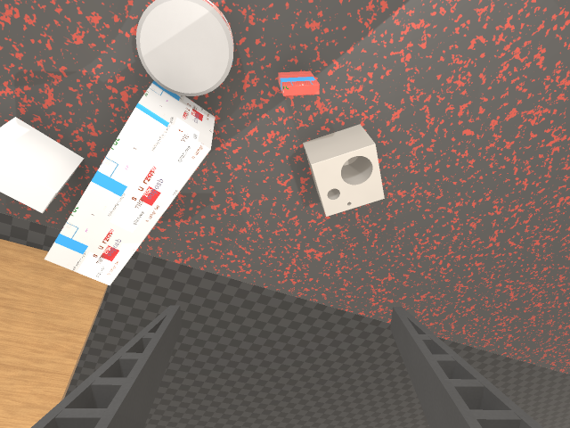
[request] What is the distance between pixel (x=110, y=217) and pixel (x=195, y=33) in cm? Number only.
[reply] 18.8
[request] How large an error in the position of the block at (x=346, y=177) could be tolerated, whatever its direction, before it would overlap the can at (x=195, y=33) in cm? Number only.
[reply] 11.5
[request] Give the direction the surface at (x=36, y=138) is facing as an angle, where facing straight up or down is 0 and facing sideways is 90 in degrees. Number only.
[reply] 90
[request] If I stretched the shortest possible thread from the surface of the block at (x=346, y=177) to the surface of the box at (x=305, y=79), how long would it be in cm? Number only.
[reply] 6.6
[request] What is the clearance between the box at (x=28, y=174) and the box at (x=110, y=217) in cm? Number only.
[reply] 2.0
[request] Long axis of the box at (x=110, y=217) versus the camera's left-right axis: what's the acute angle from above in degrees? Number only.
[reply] 51
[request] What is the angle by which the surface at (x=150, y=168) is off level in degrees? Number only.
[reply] 0
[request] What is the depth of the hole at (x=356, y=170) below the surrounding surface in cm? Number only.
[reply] 4.7
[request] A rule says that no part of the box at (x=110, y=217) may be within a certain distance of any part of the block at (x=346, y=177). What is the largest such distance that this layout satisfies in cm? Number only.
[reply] 10.3
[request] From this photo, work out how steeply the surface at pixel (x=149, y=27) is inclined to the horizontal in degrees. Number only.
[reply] 0
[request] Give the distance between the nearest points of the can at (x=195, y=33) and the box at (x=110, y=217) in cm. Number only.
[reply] 0.4
